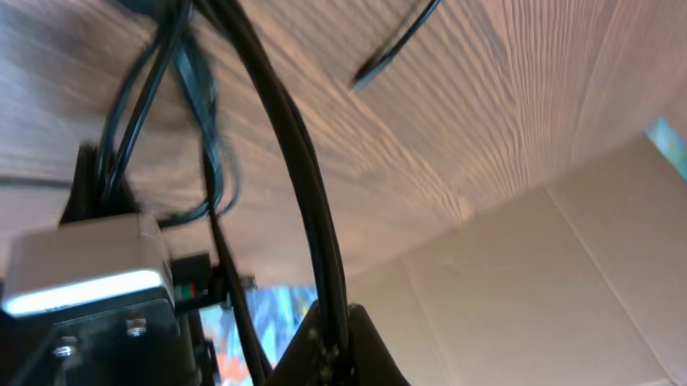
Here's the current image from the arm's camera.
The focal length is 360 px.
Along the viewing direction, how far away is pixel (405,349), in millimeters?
895 mm
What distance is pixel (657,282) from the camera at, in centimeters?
68.9 cm
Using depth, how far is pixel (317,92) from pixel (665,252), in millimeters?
803 mm
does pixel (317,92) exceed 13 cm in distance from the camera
yes
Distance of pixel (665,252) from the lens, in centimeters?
69.3 cm
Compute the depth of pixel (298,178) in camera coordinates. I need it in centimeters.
7.9 cm
